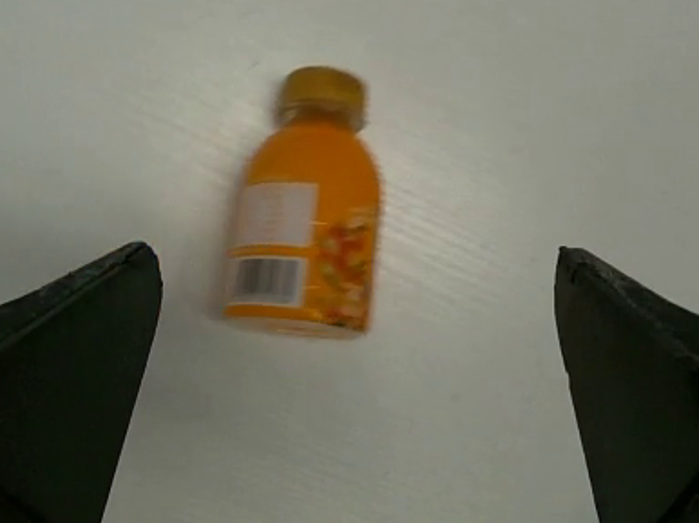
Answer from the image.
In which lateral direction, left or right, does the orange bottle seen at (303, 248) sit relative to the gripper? In this image, the orange bottle seen at (303, 248) sits on the gripper's left.
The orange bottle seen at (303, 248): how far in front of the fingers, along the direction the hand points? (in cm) The gripper's remaining advance to be level with the orange bottle seen at (303, 248) is 7.6 cm.
